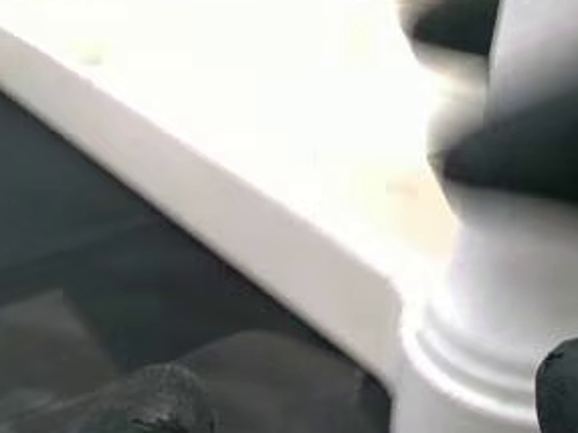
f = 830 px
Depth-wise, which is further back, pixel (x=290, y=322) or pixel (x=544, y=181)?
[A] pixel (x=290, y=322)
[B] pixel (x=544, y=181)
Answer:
A
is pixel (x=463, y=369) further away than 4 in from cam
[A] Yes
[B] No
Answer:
A
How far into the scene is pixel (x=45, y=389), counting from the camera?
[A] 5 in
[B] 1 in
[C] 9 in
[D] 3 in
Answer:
C
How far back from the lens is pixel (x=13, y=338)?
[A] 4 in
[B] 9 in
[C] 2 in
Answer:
B
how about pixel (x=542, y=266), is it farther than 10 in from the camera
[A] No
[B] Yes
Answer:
A
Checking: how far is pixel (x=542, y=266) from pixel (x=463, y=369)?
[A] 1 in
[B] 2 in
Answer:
A
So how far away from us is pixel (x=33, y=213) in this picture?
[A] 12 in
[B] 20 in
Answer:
A
